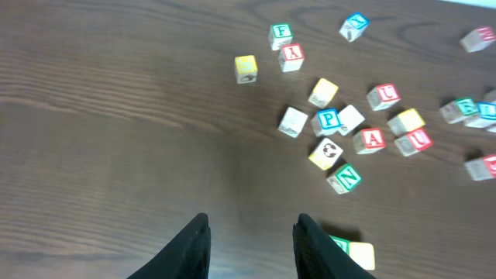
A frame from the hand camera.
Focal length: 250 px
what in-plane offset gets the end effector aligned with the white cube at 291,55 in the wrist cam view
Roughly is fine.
right 7 centimetres / up 2 centimetres
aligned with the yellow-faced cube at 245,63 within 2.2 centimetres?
yes
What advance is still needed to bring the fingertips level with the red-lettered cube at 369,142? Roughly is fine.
25 centimetres
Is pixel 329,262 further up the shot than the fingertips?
no
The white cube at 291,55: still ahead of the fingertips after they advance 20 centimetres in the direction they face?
yes
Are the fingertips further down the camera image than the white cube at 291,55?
yes
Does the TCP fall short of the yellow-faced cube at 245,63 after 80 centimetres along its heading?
no
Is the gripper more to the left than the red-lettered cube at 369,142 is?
yes
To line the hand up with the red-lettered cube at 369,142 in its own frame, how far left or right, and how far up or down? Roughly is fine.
right 17 centimetres / down 9 centimetres
